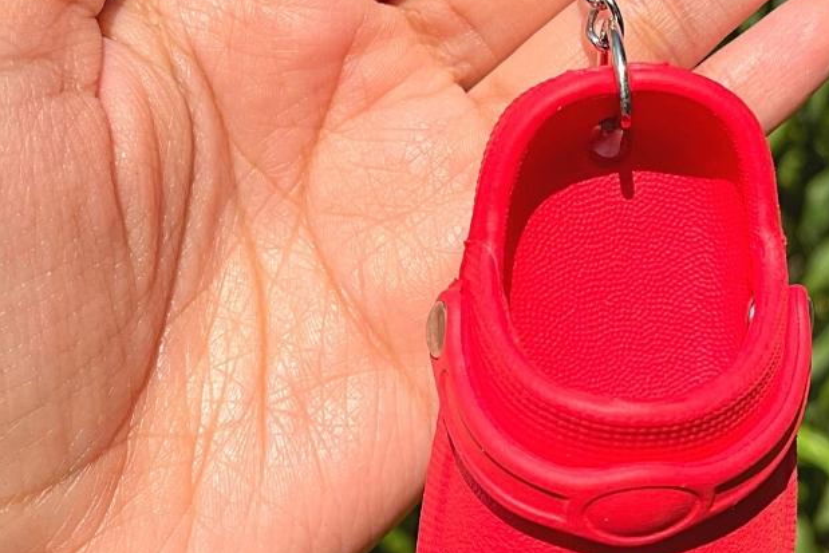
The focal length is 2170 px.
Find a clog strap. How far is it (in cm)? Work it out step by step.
Pixel: (634, 481)
Opposite edges: (457, 455), (793, 443)
Apparent size = √((793 − 457)² + (455 − 443)²) = 336 px
True size ≈ 4.0 cm
Depth = focal length × true size / apparent size = 2170 × 4.0 / 336 = 25.8 cm
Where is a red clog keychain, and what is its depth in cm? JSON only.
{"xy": [610, 390], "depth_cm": 28.3}
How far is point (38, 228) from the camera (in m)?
0.281
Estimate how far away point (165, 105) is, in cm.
30.0
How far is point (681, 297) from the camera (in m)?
0.283
